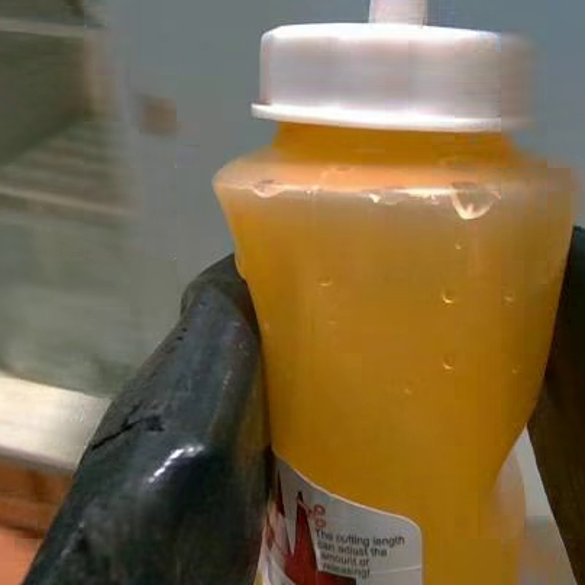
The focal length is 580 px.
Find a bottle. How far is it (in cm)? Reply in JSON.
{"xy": [401, 236], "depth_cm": 6.1}
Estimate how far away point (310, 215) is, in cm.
6.3
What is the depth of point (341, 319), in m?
0.065
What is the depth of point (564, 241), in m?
0.069
